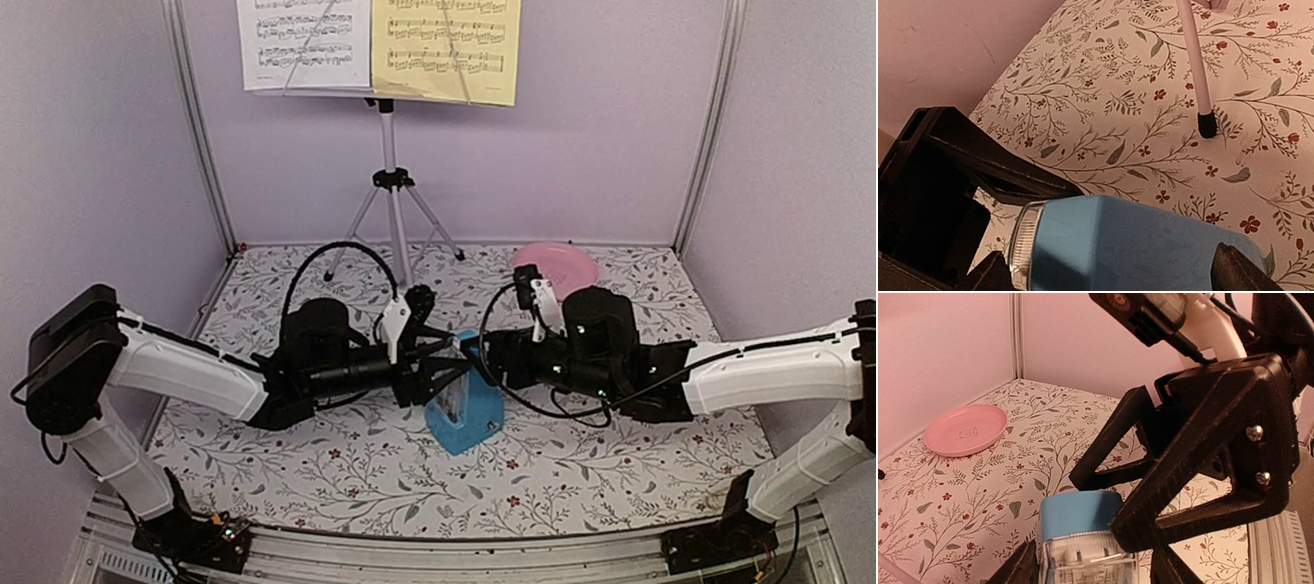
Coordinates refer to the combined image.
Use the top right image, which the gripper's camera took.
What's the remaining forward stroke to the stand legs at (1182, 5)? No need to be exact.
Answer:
About 22 cm.
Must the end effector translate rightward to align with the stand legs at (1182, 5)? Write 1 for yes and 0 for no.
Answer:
1
